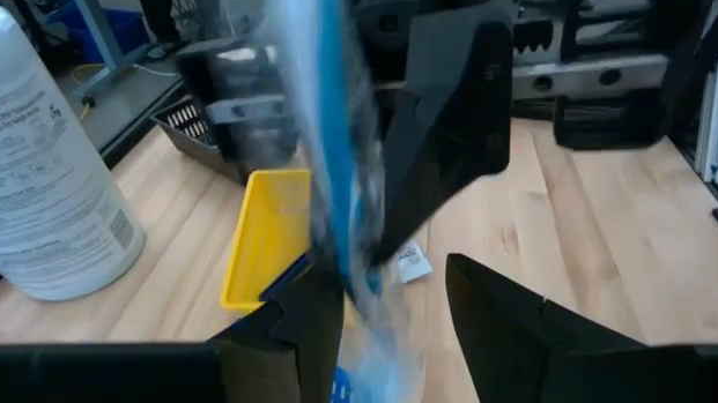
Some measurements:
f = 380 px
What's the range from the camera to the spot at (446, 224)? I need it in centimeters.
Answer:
39.7 centimeters
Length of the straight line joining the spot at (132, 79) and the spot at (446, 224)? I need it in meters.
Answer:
2.688 meters
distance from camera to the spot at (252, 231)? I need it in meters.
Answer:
0.330 meters
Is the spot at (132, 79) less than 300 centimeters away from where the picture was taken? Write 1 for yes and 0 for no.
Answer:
1
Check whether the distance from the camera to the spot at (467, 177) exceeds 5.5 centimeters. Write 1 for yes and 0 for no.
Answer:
1
